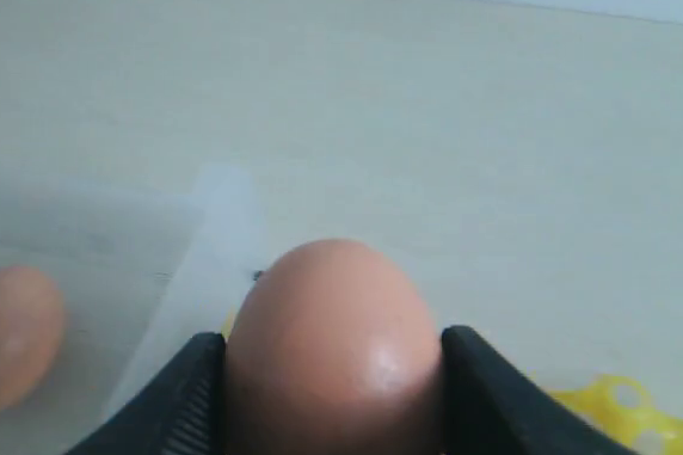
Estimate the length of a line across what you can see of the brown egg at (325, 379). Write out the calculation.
Real span: about 3.8 cm
Endpoints: (226, 379), (441, 379)
Span in the image = 441 - 226 = 215 px
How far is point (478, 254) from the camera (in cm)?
28.4
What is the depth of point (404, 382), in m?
0.10
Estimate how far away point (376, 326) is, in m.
0.10
